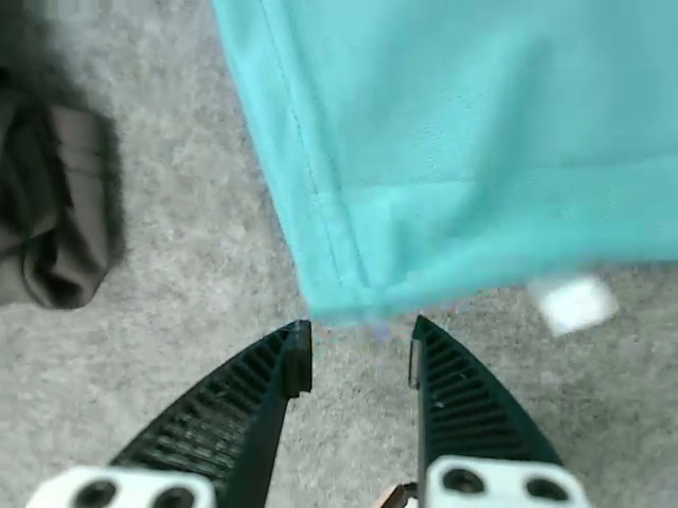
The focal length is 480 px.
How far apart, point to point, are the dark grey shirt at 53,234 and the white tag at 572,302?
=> about 17.0 centimeters
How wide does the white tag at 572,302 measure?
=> about 2.4 centimeters
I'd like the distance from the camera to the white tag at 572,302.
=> about 16.4 centimeters
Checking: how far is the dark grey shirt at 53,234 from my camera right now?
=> about 14.9 centimeters
